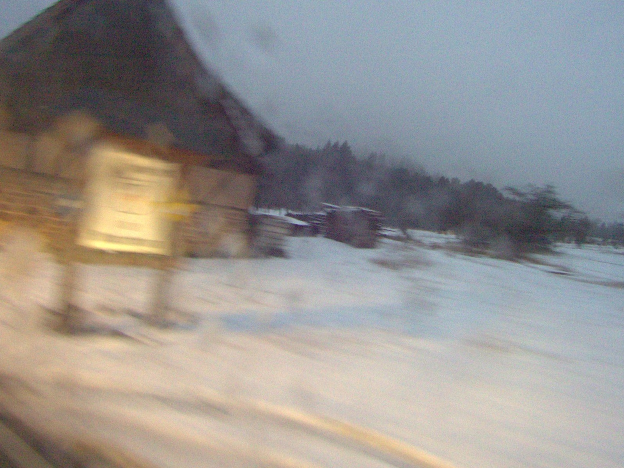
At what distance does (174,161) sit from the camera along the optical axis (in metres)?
5.26

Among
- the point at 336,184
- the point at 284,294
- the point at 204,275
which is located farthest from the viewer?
the point at 336,184

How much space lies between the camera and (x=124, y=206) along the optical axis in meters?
5.04

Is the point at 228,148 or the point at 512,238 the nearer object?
the point at 228,148

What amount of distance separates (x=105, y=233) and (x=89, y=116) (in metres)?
1.36

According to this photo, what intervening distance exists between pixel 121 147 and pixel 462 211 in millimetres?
25109

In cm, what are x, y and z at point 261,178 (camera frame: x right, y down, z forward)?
(-162, -172, 1262)

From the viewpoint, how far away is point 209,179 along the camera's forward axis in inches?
477

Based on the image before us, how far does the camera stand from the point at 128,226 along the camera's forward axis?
200 inches

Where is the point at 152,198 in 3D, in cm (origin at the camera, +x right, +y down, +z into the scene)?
(-213, -45, 521)

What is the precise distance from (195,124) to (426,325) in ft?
13.8

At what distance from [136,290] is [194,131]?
3267 millimetres

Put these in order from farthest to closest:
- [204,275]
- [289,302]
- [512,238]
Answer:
1. [512,238]
2. [204,275]
3. [289,302]

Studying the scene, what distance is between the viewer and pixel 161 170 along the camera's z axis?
5.24 metres

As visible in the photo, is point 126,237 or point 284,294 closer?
point 126,237

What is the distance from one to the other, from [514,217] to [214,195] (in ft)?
96.3

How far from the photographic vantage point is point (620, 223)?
48.8 m

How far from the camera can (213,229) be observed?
12.3m

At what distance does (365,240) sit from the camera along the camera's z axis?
1912cm

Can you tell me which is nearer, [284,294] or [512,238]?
[284,294]

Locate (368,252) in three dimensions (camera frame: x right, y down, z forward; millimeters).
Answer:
(2514, 781, 16965)

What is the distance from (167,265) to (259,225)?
7616 mm

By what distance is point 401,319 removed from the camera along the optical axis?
18.6 ft
